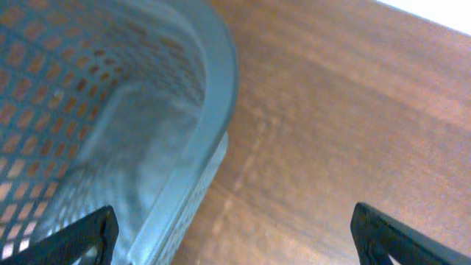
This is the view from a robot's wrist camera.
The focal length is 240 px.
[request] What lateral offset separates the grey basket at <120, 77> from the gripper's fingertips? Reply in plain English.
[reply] Probably 21.1 cm left.
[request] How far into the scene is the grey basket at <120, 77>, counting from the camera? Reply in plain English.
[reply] The grey basket at <120, 77> sits about 43.0 cm away.
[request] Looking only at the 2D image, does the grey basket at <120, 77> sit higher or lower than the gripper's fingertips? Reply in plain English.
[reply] The grey basket at <120, 77> is higher in the 2D image.
